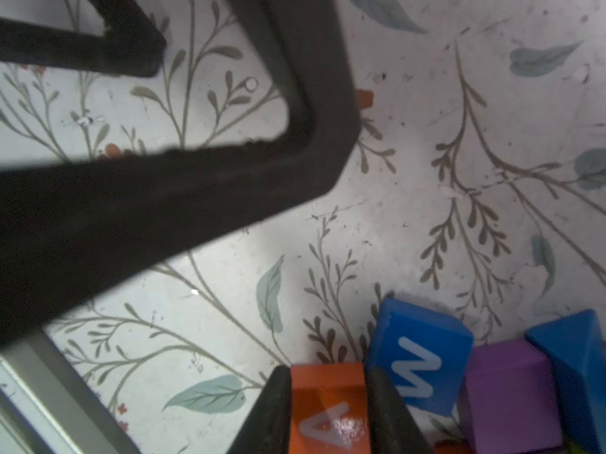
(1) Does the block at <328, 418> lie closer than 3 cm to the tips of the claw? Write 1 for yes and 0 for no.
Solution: 1
